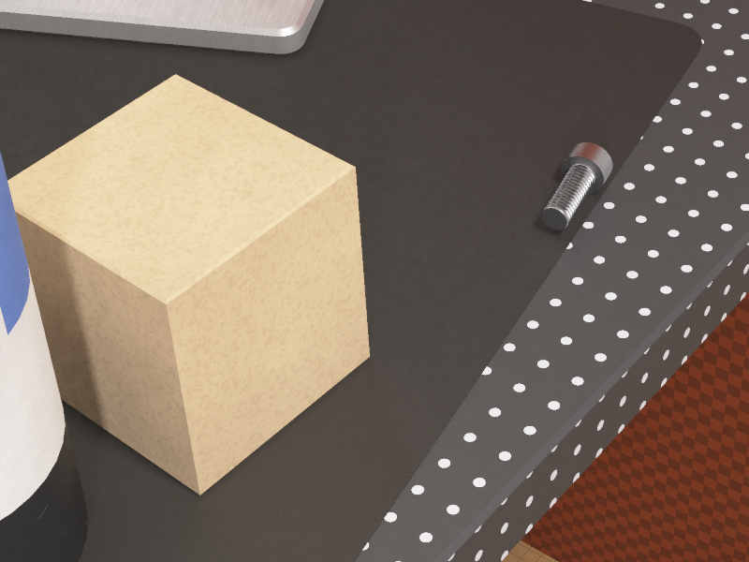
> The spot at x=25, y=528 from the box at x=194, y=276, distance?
About 8.0 cm.
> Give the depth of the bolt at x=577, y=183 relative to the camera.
About 59.0 cm.
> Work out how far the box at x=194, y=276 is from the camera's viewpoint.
About 46.6 cm.
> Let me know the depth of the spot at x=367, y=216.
About 60.1 cm.
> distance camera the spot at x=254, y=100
About 65.5 cm.
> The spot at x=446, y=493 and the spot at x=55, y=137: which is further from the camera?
The spot at x=55, y=137.
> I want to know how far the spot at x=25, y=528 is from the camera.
About 46.4 cm.
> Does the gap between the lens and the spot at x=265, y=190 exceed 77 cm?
Nope.
